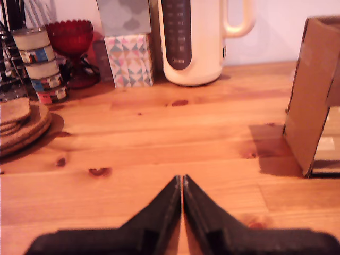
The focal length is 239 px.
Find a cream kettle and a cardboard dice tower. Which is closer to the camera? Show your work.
Cream kettle: at (194, 39), depth ≈ 50.0 cm
Cardboard dice tower: at (313, 97), depth ≈ 27.1 cm
Compare the depths: 27.1 < 50.0
Closer to the camera: cardboard dice tower
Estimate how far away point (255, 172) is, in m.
0.32
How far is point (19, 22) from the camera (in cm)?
56.2
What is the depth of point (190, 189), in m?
0.11
